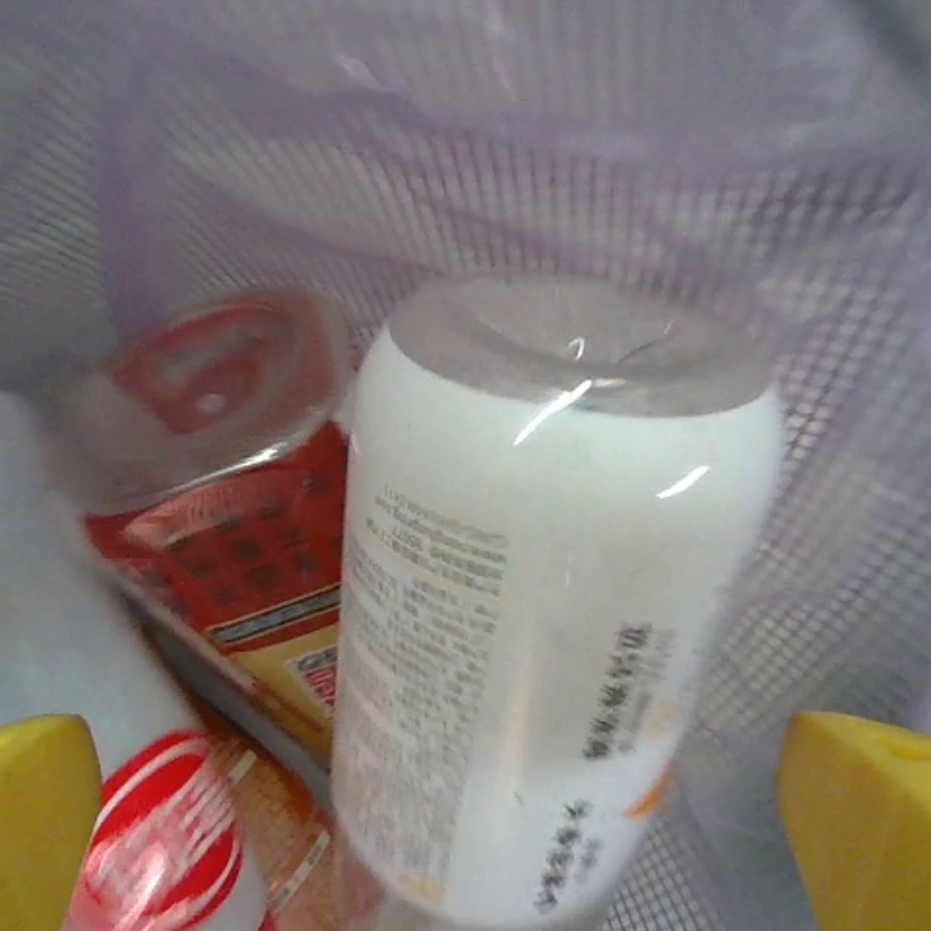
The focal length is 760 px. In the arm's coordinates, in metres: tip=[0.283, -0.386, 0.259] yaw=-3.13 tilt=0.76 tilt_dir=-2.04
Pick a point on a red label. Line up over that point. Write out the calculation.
Red label: at (220, 505)
Going straight down, the gripper lands at: (341, 720)
Gap right in the picture ≈ -0.021 m
Gap up in the picture ≈ 0.038 m
Picture right, in the arm's axes = (cos(yaw), sin(yaw)) = (cos(-3.13), sin(-3.13)) = (-1.000, -0.012)
Picture up, in the arm's axes = (-sin(yaw), cos(yaw)) = (0.012, -1.000)
Move = gap right · picture right + gap up · picture up = -0.021 · (-1.000, -0.012) + 0.038 · (0.012, -1.000) = (0.021, -0.038) m
Target = tip + move = (0.283, -0.386) + (0.021, -0.038) = (0.304, -0.424) m
Length of the move = √(0.021² + (-0.038)²) = 0.043 m
Lined up already (within 0.02 m)? 0.043 ≥ 0.02, so no
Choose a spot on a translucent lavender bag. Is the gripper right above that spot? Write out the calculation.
Translucent lavender bag: at (908, 291)
Going straight down, the gripper lands at: (341, 720)
Gap right in the picture ≈ 0.055 m
Gap up in the picture ≈ 0.058 m
Picture right, in the arm's axes = (cos(yaw), sin(yaw)) = (cos(-3.13), sin(-3.13)) = (-1.000, -0.012)
Picture up, in the arm's axes = (-sin(yaw), cos(yaw)) = (0.012, -1.000)
Move = gap right · picture right + gap up · picture up = 0.055 · (-1.000, -0.012) + 0.058 · (0.012, -1.000) = (-0.054, -0.059) m
Target = tip + move = (0.283, -0.386) + (-0.054, -0.059) = (0.229, -0.445) m
Length of the move = √((-0.054)² + (-0.059)²) = 0.080 m
Lined up (within 0.02 m)? 0.080 ≥ 0.02, so no
